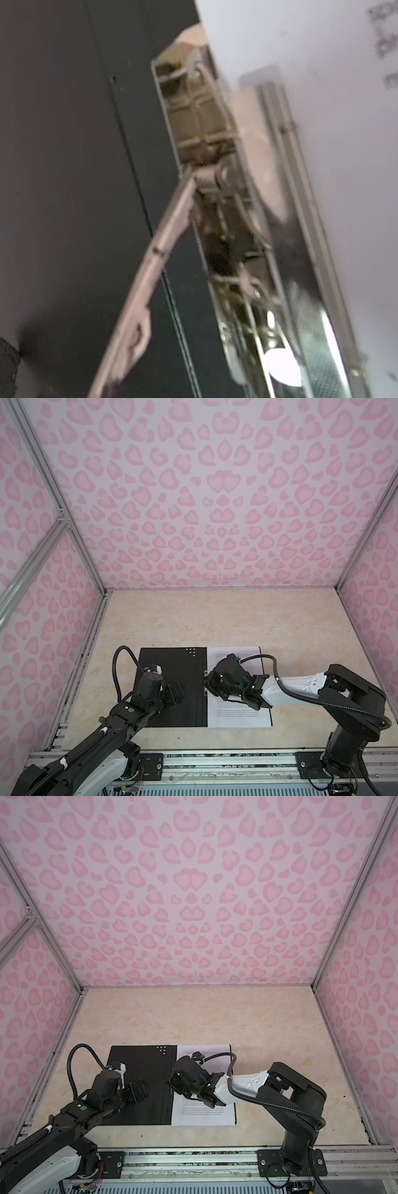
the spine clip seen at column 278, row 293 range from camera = 0.12 m.
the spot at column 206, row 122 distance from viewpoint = 0.11 m.
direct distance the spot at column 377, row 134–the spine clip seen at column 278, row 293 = 0.04 m.
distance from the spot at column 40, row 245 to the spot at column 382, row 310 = 0.12 m.
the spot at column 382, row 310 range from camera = 0.11 m.
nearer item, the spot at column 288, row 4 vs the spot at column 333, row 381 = The spot at column 288, row 4.
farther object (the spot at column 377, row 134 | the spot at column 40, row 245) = The spot at column 40, row 245.
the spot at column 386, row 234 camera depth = 0.10 m.
